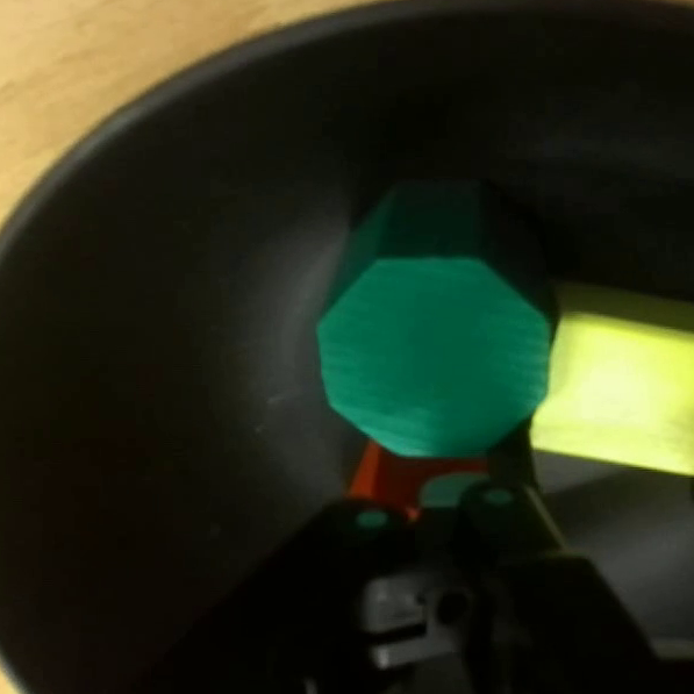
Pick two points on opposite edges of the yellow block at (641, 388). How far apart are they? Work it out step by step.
True span ≈ 3.2 cm
Edges: (627, 465), (659, 298)
Span in the image = sqrt((659 - 627)^2 + (465 - 298)^2) = 170 px
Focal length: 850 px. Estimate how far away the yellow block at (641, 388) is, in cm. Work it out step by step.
Depth = focal length * true span / span in the image = 850 * 3.2 / 170 = 16.0 cm
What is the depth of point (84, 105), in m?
0.160
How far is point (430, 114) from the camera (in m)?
0.134
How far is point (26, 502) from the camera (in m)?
0.147
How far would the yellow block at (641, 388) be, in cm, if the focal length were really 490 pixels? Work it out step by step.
Depth = focal length * true span / span in the image = 490 * 3.2 / 170 = 9.2 cm
